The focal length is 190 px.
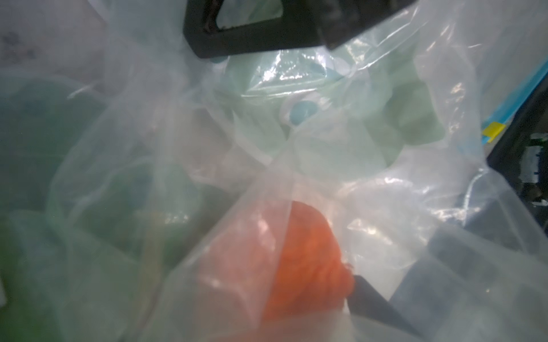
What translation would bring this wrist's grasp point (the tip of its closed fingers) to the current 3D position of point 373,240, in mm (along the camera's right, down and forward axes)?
(77, -2, 50)

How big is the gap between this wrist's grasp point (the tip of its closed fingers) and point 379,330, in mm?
47

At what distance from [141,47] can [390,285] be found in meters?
0.22

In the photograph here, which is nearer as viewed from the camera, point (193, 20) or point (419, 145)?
point (193, 20)

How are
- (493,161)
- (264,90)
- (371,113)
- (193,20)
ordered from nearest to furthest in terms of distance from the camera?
1. (193,20)
2. (264,90)
3. (371,113)
4. (493,161)

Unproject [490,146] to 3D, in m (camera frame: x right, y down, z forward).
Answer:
(0.210, -0.023, 0.183)

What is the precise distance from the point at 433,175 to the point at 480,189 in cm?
5.8

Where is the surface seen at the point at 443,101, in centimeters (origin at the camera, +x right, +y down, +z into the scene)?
(14.4, -5.6, 16.0)

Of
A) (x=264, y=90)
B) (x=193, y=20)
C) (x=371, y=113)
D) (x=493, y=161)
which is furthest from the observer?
(x=493, y=161)

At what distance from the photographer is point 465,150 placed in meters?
0.17

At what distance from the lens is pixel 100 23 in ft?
0.31

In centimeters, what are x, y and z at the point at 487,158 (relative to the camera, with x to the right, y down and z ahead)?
(20.5, -1.2, 18.1)

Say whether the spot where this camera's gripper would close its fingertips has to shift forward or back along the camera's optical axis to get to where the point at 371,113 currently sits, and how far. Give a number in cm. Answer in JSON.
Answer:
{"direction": "forward", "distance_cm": 4.5}

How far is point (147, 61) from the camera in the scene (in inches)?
3.97

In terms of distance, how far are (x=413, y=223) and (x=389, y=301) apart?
0.06m

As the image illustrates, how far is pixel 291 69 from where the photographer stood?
0.385 ft

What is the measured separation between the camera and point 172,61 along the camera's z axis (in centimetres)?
10.5

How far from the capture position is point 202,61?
0.355ft

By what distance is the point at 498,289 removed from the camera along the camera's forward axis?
0.606ft

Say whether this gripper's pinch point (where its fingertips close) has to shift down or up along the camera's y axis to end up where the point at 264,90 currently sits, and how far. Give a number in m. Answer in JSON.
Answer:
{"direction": "up", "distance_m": 0.097}

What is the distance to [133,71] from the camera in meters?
0.10

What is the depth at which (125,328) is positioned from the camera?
0.337 feet

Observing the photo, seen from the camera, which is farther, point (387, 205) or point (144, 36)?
point (387, 205)

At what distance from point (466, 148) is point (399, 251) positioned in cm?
10.9

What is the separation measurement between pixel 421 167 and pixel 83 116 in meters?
0.22

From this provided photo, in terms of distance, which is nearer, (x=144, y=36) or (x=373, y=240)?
(x=144, y=36)

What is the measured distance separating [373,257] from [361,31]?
144 millimetres
